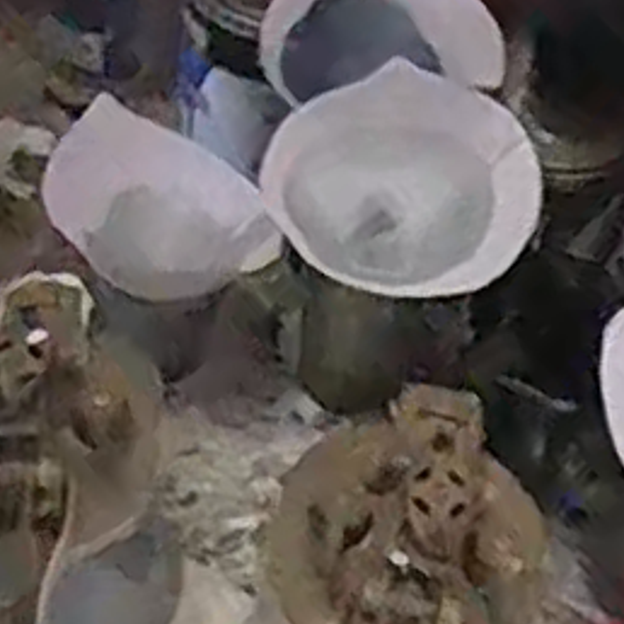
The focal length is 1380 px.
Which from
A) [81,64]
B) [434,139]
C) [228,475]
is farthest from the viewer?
[81,64]

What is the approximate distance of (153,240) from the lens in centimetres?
73.2

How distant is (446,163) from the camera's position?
662mm

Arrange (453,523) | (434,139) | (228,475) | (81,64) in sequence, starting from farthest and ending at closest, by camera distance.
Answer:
1. (81,64)
2. (228,475)
3. (434,139)
4. (453,523)

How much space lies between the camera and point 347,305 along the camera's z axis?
734 mm

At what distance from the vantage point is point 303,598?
537mm

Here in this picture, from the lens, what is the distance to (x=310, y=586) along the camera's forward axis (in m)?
0.536

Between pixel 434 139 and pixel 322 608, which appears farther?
pixel 434 139

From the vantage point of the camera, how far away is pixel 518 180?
0.651 m

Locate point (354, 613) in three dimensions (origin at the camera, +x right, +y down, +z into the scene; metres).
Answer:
(0.016, 0.113, 0.515)

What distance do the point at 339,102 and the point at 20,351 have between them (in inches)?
7.77

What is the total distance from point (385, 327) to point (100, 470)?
238 millimetres

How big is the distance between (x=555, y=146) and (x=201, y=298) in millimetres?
198

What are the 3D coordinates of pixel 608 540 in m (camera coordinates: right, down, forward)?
(0.152, 0.117, 0.715)

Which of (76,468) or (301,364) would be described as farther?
(301,364)

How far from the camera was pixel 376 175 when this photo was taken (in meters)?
0.665

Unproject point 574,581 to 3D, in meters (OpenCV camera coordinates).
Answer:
(0.138, 0.142, 0.731)

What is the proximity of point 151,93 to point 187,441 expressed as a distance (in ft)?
0.805

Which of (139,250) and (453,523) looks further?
(139,250)

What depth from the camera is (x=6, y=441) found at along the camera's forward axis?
524 mm

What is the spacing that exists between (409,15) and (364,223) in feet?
0.380

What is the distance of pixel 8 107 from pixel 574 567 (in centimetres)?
42.8

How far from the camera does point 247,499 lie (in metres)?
0.725
